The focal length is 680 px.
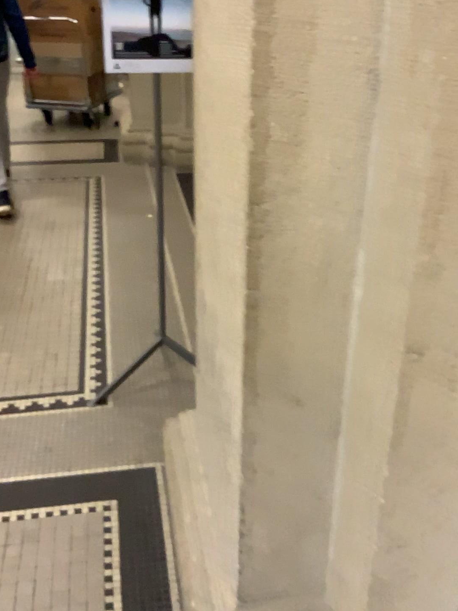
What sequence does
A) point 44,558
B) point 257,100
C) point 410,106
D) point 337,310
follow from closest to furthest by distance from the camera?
1. point 410,106
2. point 257,100
3. point 337,310
4. point 44,558

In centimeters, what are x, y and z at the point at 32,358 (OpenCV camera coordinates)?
(-77, 21, 266)

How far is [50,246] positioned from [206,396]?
219 centimetres

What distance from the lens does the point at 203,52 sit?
124 centimetres

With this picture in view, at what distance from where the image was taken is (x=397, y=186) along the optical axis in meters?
0.91

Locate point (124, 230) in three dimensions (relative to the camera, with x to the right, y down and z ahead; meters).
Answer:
(-0.59, -0.42, 3.81)

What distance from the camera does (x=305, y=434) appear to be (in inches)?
47.7

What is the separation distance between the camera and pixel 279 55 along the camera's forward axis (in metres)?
0.90

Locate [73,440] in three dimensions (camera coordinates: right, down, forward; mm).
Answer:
(-510, 442, 2245)

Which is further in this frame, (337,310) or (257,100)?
(337,310)

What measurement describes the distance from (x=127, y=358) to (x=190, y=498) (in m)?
1.04

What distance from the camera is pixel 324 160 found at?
98 cm

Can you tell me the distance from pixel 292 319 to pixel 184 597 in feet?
2.73

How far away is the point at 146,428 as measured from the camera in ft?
7.57

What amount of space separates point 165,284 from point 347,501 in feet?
4.16

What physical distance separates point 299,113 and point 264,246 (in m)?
0.21

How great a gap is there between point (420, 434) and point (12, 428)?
1.64 metres

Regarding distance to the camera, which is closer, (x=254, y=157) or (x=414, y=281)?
(x=414, y=281)

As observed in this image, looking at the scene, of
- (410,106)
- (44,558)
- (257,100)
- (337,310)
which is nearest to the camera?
(410,106)

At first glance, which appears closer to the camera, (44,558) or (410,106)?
(410,106)

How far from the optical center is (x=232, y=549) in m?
1.34

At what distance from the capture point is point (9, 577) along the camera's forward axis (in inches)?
69.2

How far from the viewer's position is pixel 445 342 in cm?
95
